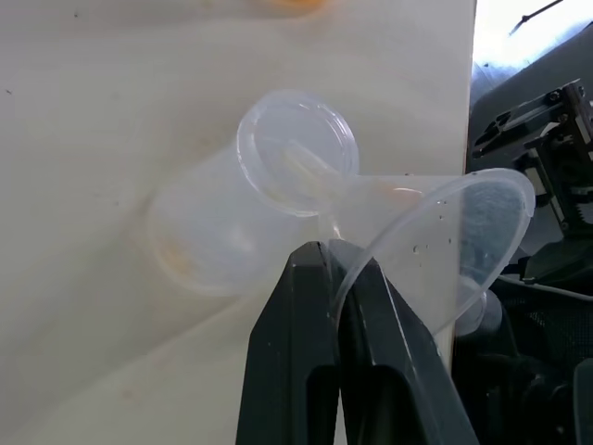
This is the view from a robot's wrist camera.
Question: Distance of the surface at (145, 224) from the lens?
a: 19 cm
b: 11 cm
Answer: a

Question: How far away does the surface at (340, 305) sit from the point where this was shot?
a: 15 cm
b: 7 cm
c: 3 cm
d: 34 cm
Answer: b

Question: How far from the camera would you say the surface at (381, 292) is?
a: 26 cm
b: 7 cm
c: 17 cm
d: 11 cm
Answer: b

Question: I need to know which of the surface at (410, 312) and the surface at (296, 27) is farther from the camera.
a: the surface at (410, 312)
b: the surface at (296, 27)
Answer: b

